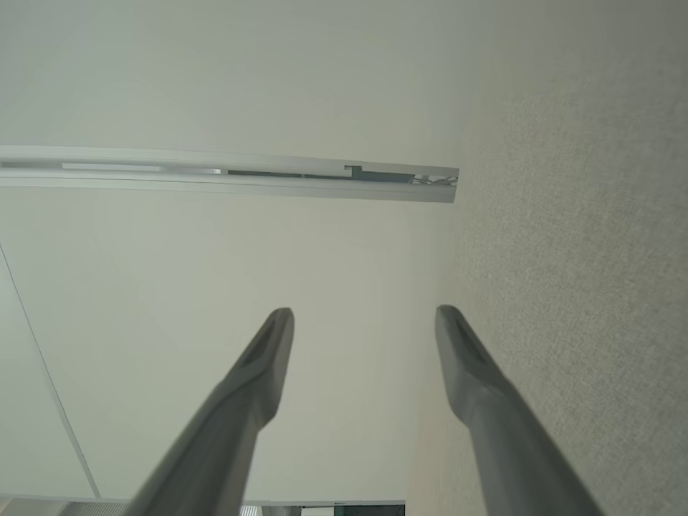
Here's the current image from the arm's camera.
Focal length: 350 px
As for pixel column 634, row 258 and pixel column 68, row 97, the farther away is pixel column 68, row 97.
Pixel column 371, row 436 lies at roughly 92 centimeters from the camera.
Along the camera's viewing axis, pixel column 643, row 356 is 13 centimeters out.
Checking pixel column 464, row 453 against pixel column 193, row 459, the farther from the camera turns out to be pixel column 464, row 453.
